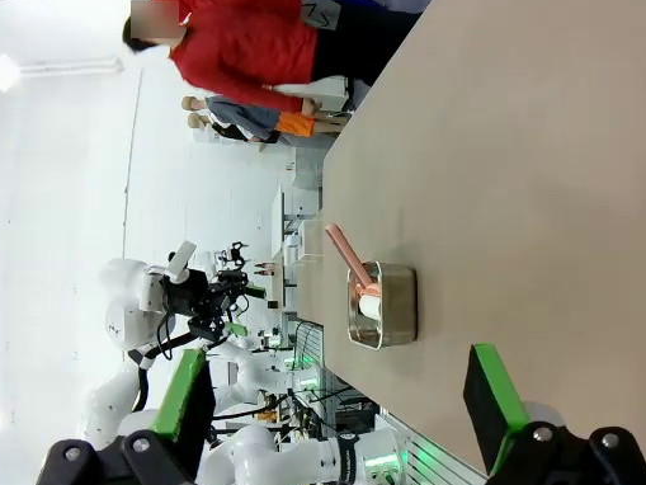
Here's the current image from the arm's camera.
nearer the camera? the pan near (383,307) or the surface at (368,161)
pan near (383,307)
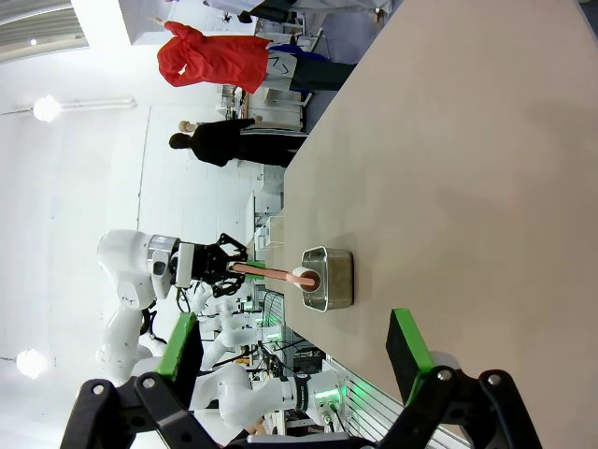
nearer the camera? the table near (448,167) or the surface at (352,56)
table near (448,167)
